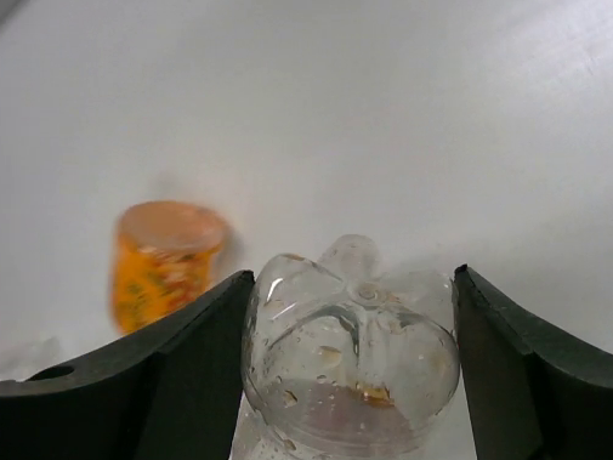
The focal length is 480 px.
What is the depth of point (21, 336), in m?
0.451
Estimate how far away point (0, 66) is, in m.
0.404
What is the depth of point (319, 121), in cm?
28.2
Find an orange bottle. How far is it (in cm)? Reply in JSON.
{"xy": [169, 240], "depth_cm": 28.0}
